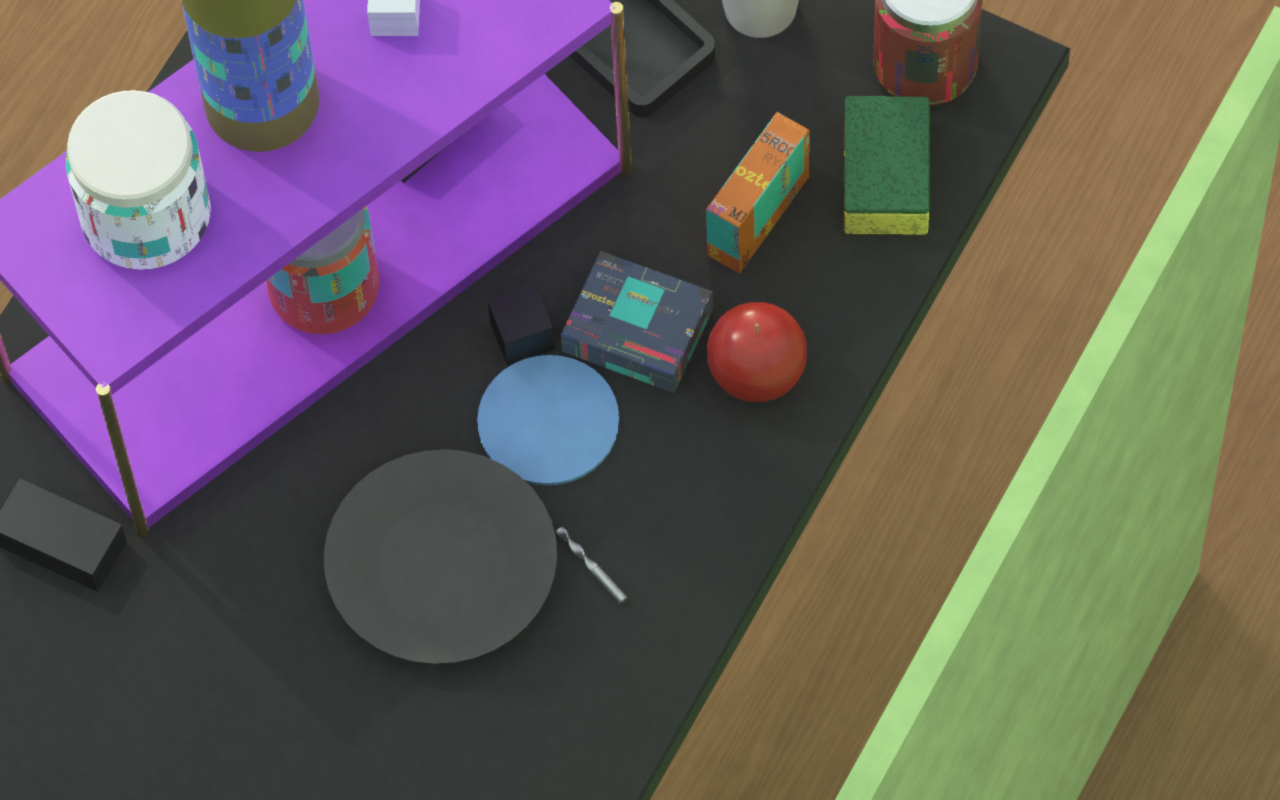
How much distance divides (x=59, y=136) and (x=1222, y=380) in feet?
3.785

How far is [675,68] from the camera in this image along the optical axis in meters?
3.588

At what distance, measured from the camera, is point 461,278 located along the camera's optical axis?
3506mm

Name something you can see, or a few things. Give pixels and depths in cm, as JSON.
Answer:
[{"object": "sponge", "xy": [886, 165], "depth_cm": 351.1}]

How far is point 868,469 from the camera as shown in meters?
4.313

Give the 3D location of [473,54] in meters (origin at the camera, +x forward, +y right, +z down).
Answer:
(3.342, -0.110, -0.228)

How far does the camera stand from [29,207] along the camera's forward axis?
3.301 metres

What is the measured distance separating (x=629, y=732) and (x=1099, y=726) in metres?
0.823

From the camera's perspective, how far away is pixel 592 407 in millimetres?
3474

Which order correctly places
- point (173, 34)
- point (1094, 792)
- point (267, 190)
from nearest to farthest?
1. point (267, 190)
2. point (1094, 792)
3. point (173, 34)

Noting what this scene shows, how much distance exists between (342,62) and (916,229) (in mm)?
440

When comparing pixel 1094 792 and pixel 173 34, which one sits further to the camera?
pixel 173 34

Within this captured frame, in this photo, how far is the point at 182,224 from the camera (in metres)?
3.242

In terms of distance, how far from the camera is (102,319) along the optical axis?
3.264 meters

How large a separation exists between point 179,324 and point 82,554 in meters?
0.226

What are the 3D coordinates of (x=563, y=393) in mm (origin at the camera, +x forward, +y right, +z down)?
(3479, -53, -4)

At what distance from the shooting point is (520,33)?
3348 mm

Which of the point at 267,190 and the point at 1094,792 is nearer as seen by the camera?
the point at 267,190
